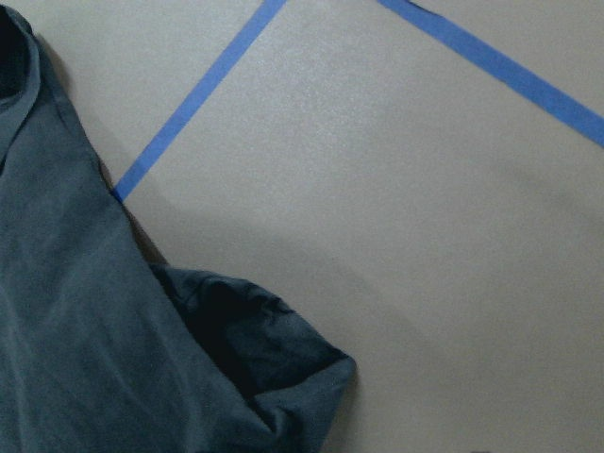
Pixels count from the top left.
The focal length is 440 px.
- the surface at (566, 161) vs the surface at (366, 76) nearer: the surface at (566, 161)
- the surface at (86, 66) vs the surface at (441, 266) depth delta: 74mm
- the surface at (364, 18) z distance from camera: 203mm
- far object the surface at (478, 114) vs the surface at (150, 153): the surface at (150, 153)
